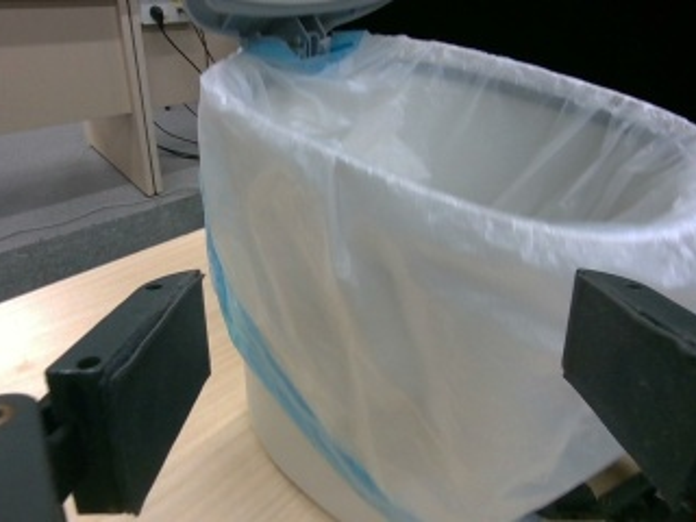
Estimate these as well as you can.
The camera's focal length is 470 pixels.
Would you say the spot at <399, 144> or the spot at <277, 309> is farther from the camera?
spot at <399, 144>
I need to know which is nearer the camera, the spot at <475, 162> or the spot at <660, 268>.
spot at <660, 268>
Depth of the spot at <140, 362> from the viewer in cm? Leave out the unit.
6.8
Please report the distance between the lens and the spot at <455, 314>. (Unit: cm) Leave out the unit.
15.0
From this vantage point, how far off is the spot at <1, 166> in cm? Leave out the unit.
175.8
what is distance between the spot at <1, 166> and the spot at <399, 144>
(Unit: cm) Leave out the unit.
198.7
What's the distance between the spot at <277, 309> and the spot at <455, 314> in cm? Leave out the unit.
9.1
